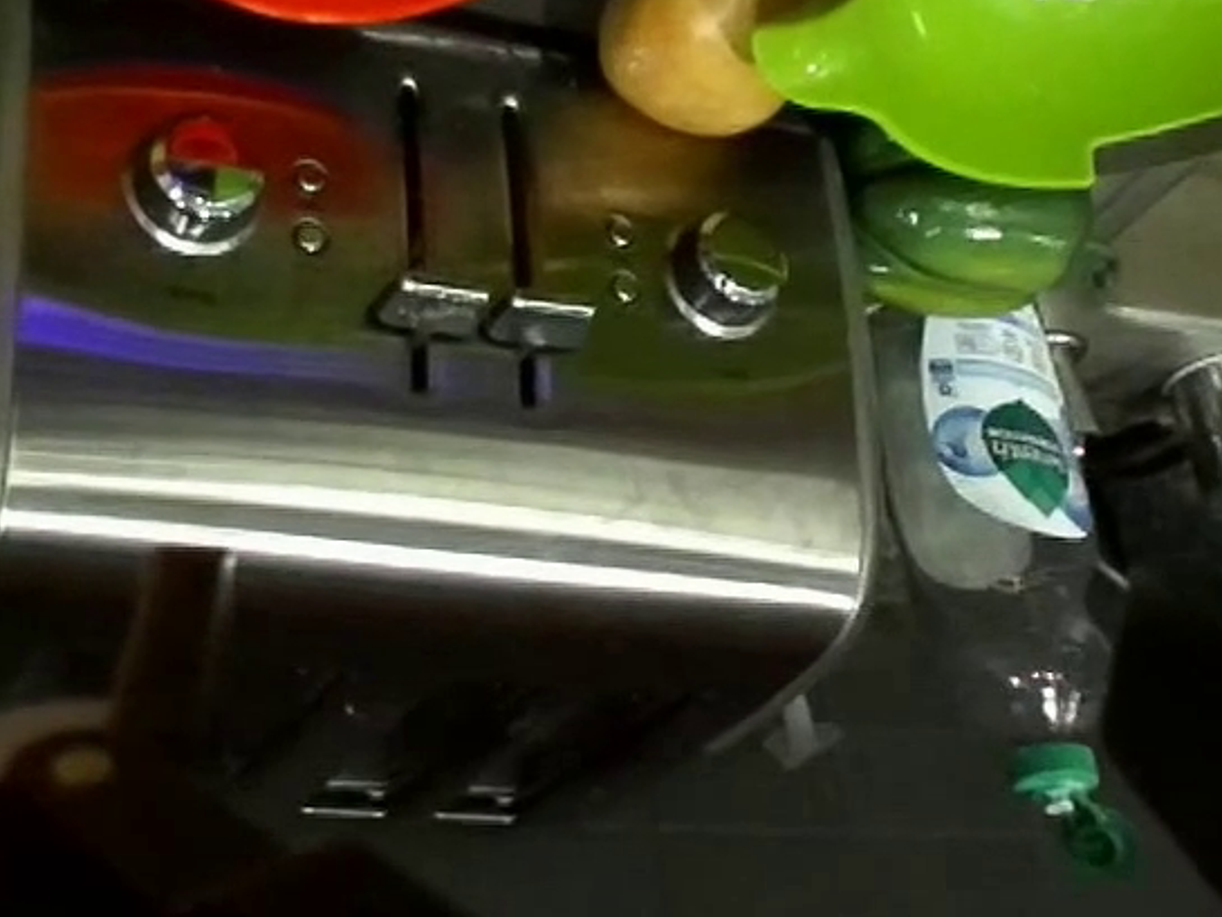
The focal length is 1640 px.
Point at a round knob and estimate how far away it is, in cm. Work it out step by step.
Pixel: (187, 187)
Endpoints: (155, 137), (234, 243)
Size in the image = sqrt((234 - 155)**2 + (243 - 137)**2) = 132 px
Actual size ~ 3.5 cm
Distance from the camera = focal length * actual size / size in the image = 1640 * 3.5 / 132 = 43.5 cm
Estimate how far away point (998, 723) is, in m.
0.59
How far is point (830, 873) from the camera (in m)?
0.71
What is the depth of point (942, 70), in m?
0.47
